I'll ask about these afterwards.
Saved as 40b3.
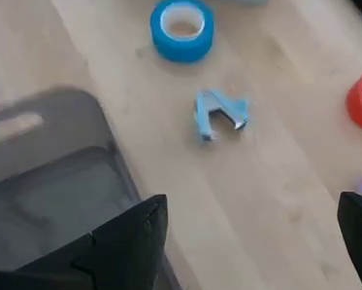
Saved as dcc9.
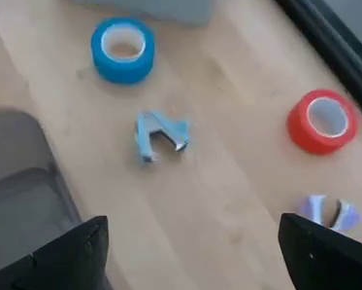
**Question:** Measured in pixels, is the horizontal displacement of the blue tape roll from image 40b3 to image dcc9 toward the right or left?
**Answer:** left

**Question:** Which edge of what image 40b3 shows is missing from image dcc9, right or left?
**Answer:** left

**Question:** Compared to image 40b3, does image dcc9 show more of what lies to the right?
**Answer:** yes

